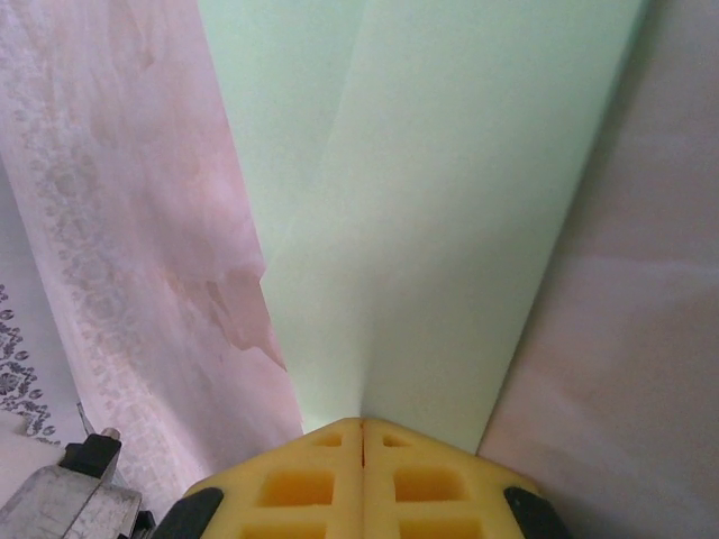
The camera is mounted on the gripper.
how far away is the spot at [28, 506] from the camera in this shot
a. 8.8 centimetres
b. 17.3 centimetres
a. 8.8 centimetres
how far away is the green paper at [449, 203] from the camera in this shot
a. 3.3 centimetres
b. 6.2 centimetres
b. 6.2 centimetres
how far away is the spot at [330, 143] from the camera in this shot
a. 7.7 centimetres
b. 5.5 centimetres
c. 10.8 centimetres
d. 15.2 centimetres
a. 7.7 centimetres
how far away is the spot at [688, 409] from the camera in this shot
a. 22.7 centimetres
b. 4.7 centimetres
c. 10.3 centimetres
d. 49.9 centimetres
b. 4.7 centimetres
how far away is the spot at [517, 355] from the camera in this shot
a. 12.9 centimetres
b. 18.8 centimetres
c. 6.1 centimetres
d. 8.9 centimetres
c. 6.1 centimetres
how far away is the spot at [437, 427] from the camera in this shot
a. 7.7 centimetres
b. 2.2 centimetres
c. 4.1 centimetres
a. 7.7 centimetres
